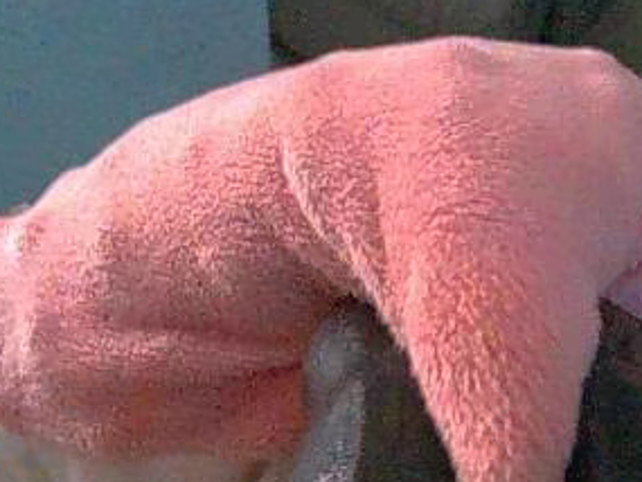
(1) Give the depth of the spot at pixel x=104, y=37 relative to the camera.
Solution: 57.1 cm
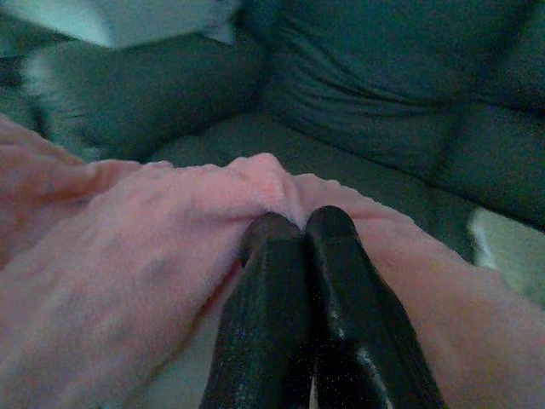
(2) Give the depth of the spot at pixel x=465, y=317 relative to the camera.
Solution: 8.4 cm
